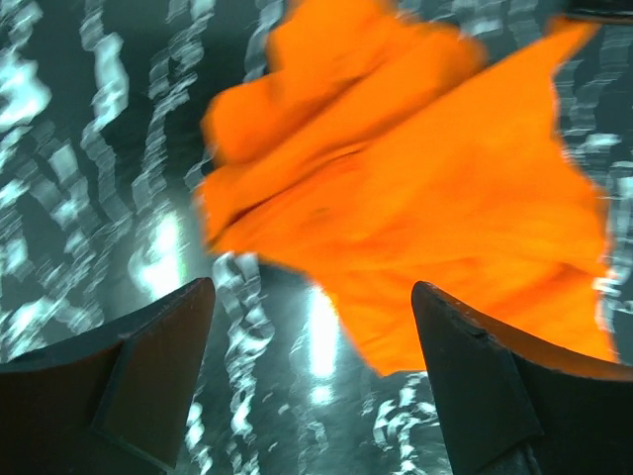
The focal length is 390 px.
Operator: How much farther away does the spot at (x=265, y=340) sit than the spot at (x=142, y=441) in centimetres?
Robot: 18 cm behind.
Operator: How far from the camera would you say the spot at (x=400, y=136) is in centimetres?
Robot: 20 cm or so.
Operator: how far away is the spot at (x=284, y=221) from the camera in this shot
Give it in centimetres.
Robot: 22 cm.
Operator: Farther one, the spot at (x=464, y=344) or the spot at (x=567, y=129)?
Robot: Farther: the spot at (x=567, y=129)
Operator: Distance of the spot at (x=277, y=330) from the lens in centimetres?
Robot: About 27 cm.
Operator: Based on this photo, what's the distance between the spot at (x=567, y=129) and the spot at (x=464, y=344) in centimetres?
Robot: approx 26 cm
Operator: what is distance between the spot at (x=400, y=136) and the spot at (x=277, y=330)
Give it in centimetres.
Robot: Somewhere around 15 cm.
